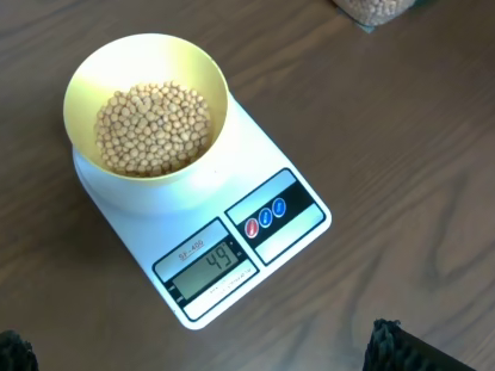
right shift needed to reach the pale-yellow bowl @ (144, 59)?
No.
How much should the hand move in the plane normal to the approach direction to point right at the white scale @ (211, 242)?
1.0 cm to the right, 8.4 cm down.
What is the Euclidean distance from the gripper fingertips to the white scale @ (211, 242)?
About 21.6 cm.
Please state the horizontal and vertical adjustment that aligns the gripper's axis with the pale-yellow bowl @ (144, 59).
4.3 cm to the left, 4.9 cm up.
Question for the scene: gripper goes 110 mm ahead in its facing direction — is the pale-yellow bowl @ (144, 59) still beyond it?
Yes.
